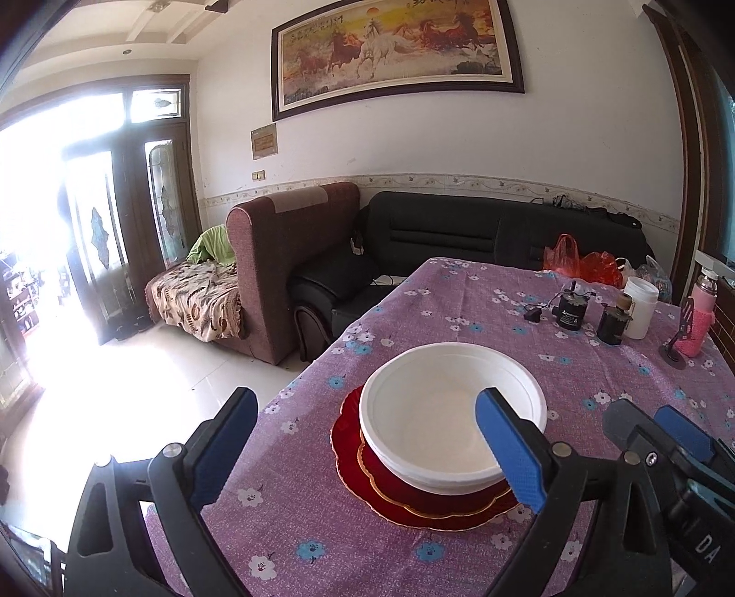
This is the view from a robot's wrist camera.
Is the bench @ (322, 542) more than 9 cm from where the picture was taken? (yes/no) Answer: Yes.
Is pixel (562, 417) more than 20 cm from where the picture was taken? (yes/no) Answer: Yes.
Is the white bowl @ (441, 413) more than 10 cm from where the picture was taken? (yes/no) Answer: Yes.
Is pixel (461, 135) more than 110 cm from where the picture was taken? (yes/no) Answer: Yes.
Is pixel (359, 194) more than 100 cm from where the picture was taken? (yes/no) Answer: Yes.
